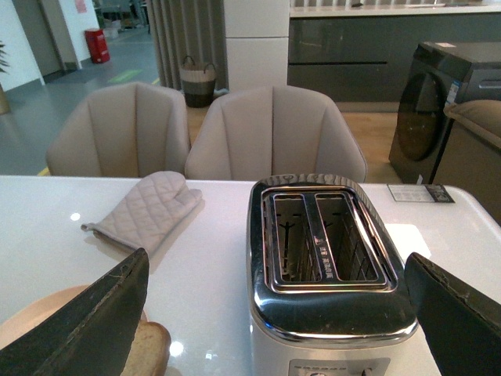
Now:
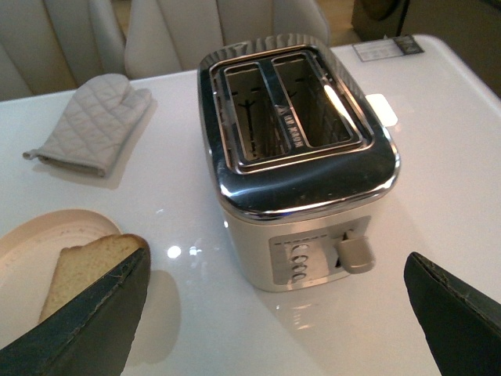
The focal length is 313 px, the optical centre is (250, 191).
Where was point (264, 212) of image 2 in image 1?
[290, 333]
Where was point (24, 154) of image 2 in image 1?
[82, 226]
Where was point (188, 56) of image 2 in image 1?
[239, 168]
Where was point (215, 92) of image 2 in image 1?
[263, 213]
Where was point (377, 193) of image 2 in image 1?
[398, 337]
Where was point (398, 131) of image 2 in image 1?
hidden
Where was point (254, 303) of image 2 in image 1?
out of view
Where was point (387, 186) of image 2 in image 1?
[408, 332]
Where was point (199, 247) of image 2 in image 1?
[215, 351]
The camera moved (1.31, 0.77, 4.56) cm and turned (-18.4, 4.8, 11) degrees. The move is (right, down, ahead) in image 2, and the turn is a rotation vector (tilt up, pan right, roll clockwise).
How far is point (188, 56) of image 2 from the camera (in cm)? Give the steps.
Same point in image 1: (239, 168)
Lens distortion: small
Corrected for the turn = (239, 168) rotated by (18.4, -4.8, -11) degrees = (196, 66)
Disparity in y = 66 - 56 = 10 px
Pixels from centre = 66 - 191 = -125 px
Depth = (focal length * move down - pixels from centre * move ahead) / disparity = (313 * 0.77 - (-125) * 4.56) / 10 = (241.01 - (-570)) / 10 = 811.01 / 10 = 81.1 cm
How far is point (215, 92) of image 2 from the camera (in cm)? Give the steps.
Same point in image 1: (263, 213)
Lens distortion: small
Corrected for the turn = (263, 213) rotated by (18.4, -4.8, -11) degrees = (231, 111)
Disparity in y = 111 - 92 = 19 px
Pixels from centre = 111 - 191 = -80 px
Depth = (focal length * move down - pixels from centre * move ahead) / disparity = (313 * 0.77 - (-80) * 4.56) / 19 = (241.01 - (-364.8)) / 19 = 605.81 / 19 = 31.9 cm
